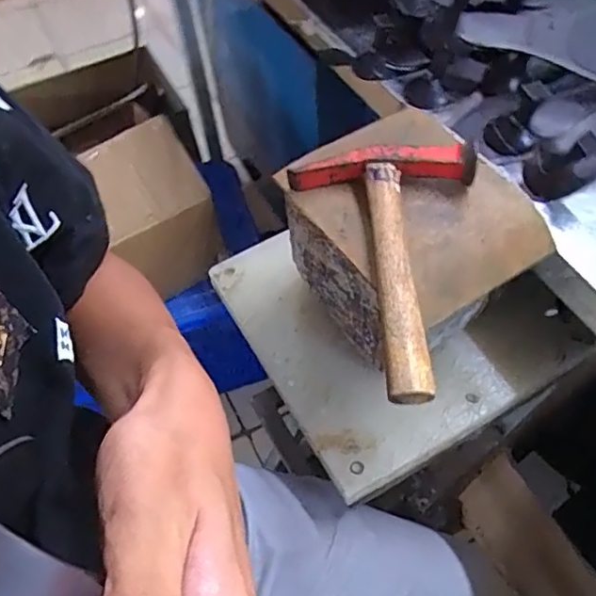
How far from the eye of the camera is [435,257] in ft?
1.424

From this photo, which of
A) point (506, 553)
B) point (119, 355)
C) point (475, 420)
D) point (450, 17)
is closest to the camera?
point (119, 355)

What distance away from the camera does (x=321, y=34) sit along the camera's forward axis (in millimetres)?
696

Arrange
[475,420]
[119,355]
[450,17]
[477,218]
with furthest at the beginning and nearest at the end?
[450,17] > [475,420] > [477,218] > [119,355]

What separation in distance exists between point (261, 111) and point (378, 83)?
0.701 metres

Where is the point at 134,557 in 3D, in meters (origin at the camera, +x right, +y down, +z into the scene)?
(-0.046, 0.073, 0.164)

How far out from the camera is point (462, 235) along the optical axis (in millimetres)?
438

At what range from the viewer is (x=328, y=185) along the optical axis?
1.556ft

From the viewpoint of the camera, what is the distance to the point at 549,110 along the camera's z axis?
0.542 meters

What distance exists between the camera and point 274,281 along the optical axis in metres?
0.603

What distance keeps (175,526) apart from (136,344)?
13.1 centimetres

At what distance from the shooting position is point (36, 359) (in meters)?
0.286

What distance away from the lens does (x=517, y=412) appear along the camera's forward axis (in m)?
0.616

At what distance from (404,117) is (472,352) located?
228 mm

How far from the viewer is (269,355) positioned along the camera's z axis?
0.564 metres

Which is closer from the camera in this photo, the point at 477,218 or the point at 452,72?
the point at 477,218

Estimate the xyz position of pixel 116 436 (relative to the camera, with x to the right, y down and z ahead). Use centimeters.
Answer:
(-6.3, 4.8, 20.2)

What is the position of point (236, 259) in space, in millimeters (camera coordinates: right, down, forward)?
(-67, -42, 632)

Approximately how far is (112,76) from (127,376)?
1.143 m

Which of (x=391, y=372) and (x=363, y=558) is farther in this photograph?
(x=363, y=558)

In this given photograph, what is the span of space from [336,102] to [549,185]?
665mm

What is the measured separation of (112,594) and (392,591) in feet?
1.567

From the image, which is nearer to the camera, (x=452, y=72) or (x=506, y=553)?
(x=452, y=72)
